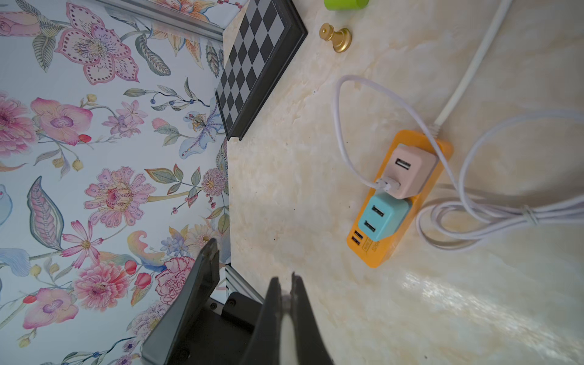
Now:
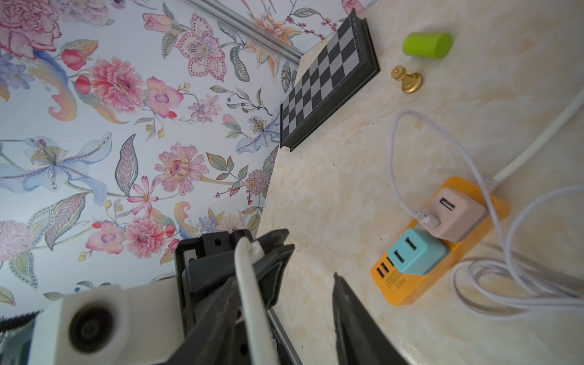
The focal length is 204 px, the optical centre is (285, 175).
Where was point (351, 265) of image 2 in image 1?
[327, 239]
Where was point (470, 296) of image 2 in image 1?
[436, 237]
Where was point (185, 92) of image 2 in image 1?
[92, 106]
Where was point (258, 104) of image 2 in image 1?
[190, 98]
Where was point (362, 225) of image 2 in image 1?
[328, 198]
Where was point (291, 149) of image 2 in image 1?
[240, 138]
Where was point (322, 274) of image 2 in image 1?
[303, 255]
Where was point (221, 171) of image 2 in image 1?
[170, 184]
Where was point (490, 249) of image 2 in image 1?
[444, 190]
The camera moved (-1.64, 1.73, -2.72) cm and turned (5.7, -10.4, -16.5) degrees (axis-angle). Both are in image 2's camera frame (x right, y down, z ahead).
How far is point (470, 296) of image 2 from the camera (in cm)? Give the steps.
Same point in image 1: (436, 237)
Lens distortion: small, but non-square pixels can throw off triangulation
Estimated depth: about 21.3 cm
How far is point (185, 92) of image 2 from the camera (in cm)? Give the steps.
Same point in image 1: (92, 106)
Lens distortion: small, but non-square pixels can throw off triangulation
Estimated depth: about 62.4 cm
